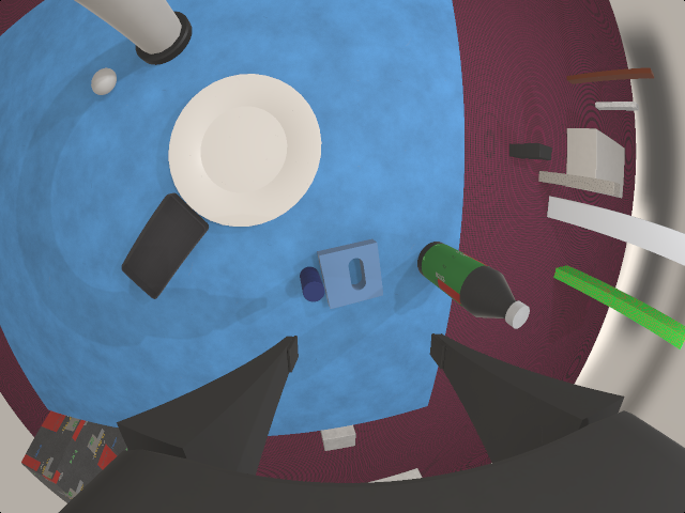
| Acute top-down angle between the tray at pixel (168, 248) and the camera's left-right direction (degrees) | 43° |
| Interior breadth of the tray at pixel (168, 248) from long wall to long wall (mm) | 75 millimetres |
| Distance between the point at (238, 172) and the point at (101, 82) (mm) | 270 millimetres |
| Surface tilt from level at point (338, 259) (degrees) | 0° |
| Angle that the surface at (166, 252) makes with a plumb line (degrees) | 90° |
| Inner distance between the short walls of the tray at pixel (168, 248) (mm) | 150 millimetres |
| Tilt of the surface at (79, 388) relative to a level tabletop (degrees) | 0° |
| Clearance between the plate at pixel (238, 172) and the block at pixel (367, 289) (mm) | 76 millimetres |
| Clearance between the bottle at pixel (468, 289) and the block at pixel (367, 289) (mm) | 74 millimetres |
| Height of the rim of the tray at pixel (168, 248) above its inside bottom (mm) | 16 millimetres |
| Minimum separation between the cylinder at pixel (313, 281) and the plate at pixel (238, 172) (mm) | 89 millimetres |
